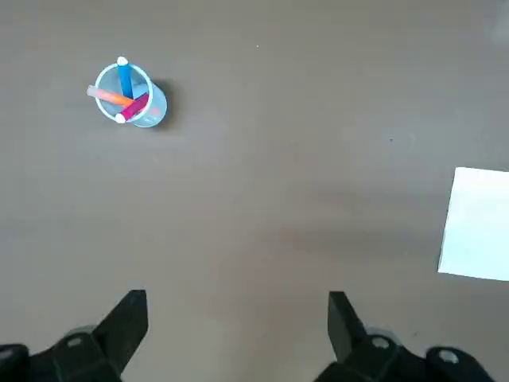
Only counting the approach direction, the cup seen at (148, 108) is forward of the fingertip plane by 35 cm.
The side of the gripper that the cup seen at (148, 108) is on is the left.
